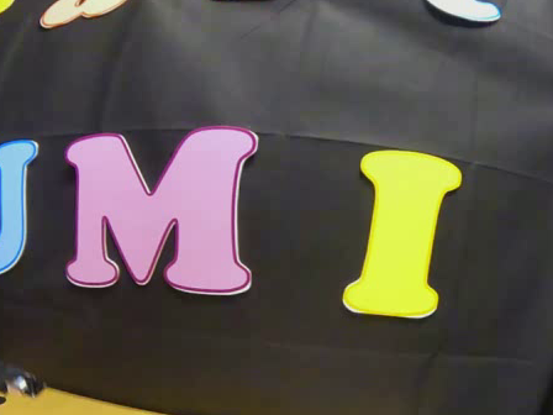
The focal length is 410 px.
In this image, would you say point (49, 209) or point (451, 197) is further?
point (49, 209)

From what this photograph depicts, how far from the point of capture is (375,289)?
611mm

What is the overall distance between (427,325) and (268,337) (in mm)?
273

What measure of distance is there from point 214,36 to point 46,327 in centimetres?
73.0

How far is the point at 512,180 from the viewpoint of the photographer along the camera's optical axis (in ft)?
1.970

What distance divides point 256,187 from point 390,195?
21.5 centimetres

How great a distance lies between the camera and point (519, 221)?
593 mm

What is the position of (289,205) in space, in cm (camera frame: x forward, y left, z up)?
(63.7, -2.0, 0.4)

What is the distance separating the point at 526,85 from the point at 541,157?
0.538 ft

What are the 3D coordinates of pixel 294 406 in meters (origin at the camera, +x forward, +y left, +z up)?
(0.633, -0.023, -0.405)

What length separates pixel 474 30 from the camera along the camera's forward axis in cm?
63.2

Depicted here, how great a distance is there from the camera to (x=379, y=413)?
1.982ft

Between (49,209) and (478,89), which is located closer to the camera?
(478,89)

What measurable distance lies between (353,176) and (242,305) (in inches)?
11.87

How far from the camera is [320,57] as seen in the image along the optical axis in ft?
2.159

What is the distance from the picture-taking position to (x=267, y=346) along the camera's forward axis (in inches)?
25.04

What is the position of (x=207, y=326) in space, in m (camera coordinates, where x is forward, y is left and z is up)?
(0.652, 0.123, -0.227)

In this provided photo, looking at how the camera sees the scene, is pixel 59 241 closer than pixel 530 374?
No

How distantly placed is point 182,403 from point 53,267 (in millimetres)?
404

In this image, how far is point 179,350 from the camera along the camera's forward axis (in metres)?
0.666

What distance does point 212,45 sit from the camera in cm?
68.8
